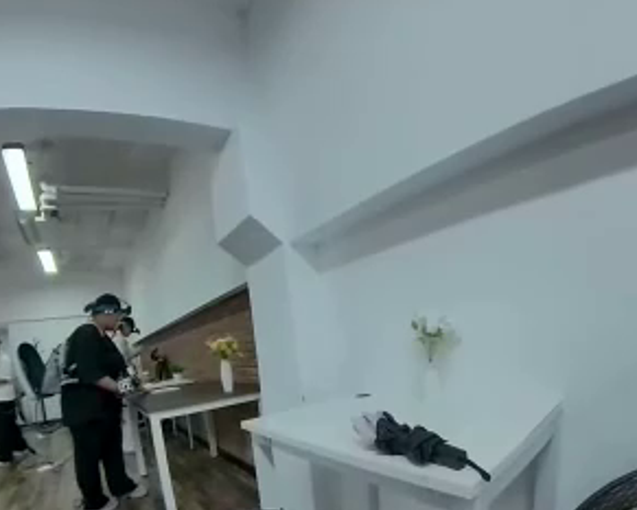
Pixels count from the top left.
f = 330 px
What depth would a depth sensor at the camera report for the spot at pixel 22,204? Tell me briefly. Approximately 9.2 ft.
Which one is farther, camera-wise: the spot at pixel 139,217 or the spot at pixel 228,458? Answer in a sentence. The farther one is the spot at pixel 139,217.
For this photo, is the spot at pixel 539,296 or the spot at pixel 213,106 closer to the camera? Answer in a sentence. The spot at pixel 539,296 is closest.
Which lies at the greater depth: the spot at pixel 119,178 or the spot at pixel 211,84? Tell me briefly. Probably the spot at pixel 119,178.
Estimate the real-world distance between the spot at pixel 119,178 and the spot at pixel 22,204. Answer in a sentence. That's roughly 3.6 ft.
